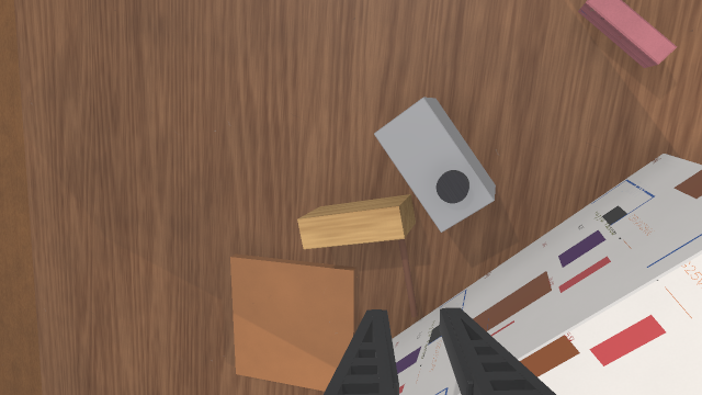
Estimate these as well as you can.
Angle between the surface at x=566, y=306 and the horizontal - 90°
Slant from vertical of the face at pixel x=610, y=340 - 90°
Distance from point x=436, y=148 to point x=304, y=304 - 17.4 cm
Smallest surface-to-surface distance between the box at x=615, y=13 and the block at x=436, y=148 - 9.8 cm
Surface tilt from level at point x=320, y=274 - 0°
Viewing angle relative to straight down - 21°
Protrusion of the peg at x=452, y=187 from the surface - 0.8 cm
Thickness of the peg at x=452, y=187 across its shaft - 1.8 cm
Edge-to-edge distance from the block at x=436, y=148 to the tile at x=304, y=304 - 8.4 cm
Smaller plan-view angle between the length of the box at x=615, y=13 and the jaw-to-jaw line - 42°
